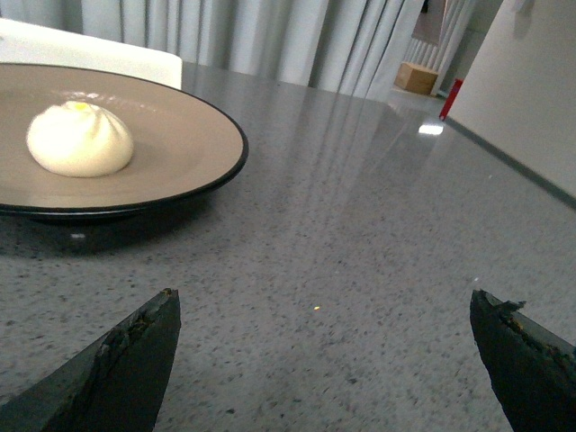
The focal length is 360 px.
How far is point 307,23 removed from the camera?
2.120ft

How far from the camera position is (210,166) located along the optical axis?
0.23 meters

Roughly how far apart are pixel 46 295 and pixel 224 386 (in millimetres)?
98

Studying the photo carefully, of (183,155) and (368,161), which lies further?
(368,161)

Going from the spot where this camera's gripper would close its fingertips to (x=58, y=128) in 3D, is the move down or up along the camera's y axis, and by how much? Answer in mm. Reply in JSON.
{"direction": "up", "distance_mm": 76}

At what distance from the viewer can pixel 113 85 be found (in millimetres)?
310

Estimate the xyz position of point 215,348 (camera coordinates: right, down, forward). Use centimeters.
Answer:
(-3.5, 6.2, 17.2)

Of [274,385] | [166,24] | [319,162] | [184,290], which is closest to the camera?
[274,385]

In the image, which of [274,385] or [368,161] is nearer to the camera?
[274,385]

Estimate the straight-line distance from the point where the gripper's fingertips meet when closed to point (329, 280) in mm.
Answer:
137

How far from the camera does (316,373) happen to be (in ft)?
0.57

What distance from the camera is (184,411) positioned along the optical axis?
14.4cm

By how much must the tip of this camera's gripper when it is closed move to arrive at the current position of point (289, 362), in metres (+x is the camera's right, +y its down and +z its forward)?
(-0.007, 0.047, 0.075)

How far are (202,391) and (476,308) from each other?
0.381 ft

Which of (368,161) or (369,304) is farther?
(368,161)

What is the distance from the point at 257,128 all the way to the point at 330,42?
1.162 ft

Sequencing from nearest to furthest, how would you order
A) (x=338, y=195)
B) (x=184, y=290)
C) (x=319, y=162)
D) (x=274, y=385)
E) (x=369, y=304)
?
1. (x=274, y=385)
2. (x=184, y=290)
3. (x=369, y=304)
4. (x=338, y=195)
5. (x=319, y=162)

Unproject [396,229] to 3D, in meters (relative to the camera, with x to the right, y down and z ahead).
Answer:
(0.095, 0.008, 0.315)

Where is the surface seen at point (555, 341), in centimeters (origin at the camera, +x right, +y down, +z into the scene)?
(5.7, 2.6, 7.6)

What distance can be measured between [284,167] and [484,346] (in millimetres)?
291

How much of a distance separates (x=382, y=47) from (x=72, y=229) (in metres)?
0.66

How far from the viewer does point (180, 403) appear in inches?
5.78

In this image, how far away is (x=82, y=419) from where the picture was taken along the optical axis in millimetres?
62

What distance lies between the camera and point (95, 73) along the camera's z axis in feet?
1.00

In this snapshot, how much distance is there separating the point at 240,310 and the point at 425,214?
0.23 meters

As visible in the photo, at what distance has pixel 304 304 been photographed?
8.30 inches

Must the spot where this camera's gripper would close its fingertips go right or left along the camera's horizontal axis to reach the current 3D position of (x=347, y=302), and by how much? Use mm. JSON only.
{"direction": "right", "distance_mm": 29}
